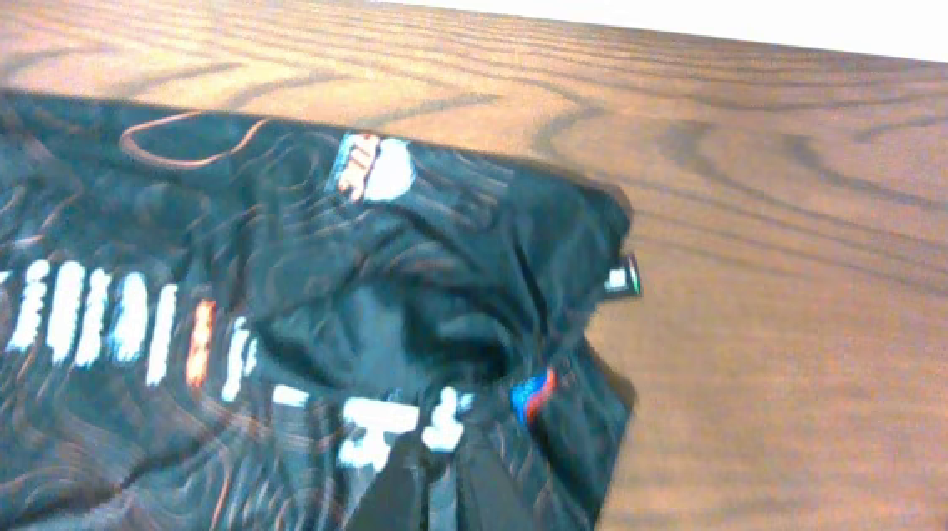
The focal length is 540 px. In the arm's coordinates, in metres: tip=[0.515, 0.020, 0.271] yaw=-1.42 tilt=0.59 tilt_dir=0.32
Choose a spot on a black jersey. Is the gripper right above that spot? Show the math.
Black jersey: at (233, 298)
Spot straight below the gripper: (484, 385)
Error right in the image ≈ -0.184 m
Error up in the image ≈ 0.059 m
Image right, in the arm's axes = (cos(yaw), sin(yaw)) = (cos(-1.42), sin(-1.42)) = (0.150, -0.989)
Image up, in the arm's axes = (-sin(yaw), cos(yaw)) = (0.989, 0.150)
Move = error right * image right + error up * image up = -0.184 * (0.150, -0.989) + 0.059 * (0.989, 0.150) = (0.031, 0.191) m
Target = tip + move = (0.515, 0.020) + (0.031, 0.191) = (0.546, 0.211) m
Distance to move = sqrt(0.031^2 + 0.191^2) = 0.193 m
Lined up (within 0.02 m)? 0.193 >= 0.02, so no
